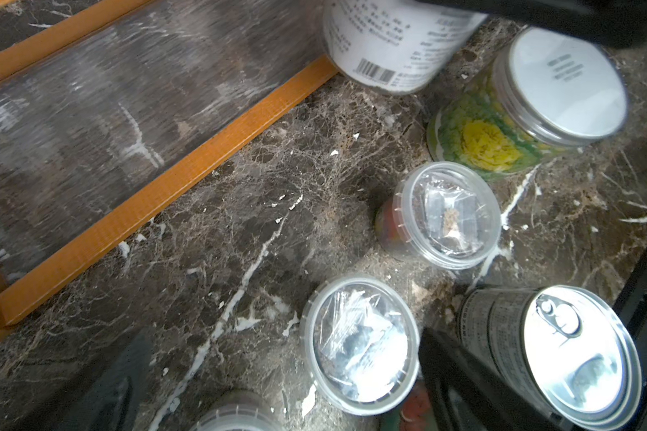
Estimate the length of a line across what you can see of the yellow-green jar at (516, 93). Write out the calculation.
Physical size ≈ 8.0 cm
Endpoints: (500, 52), (543, 160)
Apparent size = √((543 − 500)² + (160 − 52)²) = 116 px
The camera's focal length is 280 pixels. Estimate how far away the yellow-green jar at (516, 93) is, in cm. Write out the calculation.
Distance from the camera = focal length × physical size ÷ apparent size = 280 × 8.0 ÷ 116 = 19.3 cm
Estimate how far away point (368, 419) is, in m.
0.20
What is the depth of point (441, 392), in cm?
8.5
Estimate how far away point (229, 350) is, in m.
0.21
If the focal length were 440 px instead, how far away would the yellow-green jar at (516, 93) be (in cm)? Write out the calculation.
Distance from the camera = focal length × physical size ÷ apparent size = 440 × 8.0 ÷ 116 = 30.3 cm
